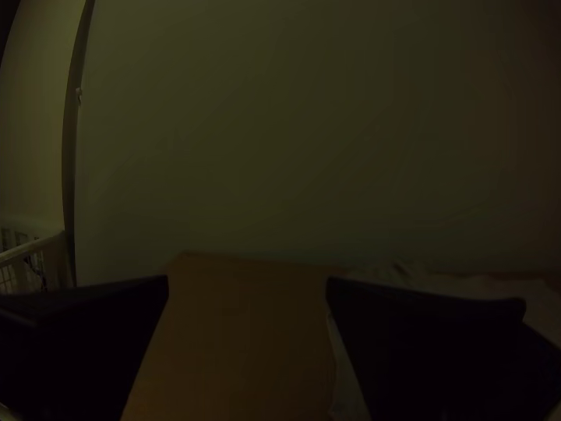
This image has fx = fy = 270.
Relative to the camera, the spot at pixel 351,217 sits at a depth of 0.59 metres.
A straight line from the spot at pixel 47,240 to the spot at pixel 132,208 would be 0.28 metres long.
The spot at pixel 66,196 has a depth from the camera of 0.60 metres.
Measured in 3D, the distance from the spot at pixel 394,14 to the spot at pixel 456,217 is 0.54 metres.
In camera coordinates, the spot at pixel 281,216 has a depth of 0.60 metres.
The distance from the camera to the spot at pixel 456,217 is 0.59 metres.
As the crow flies, the spot at pixel 66,196 to the spot at pixel 281,216 is 0.62 metres.
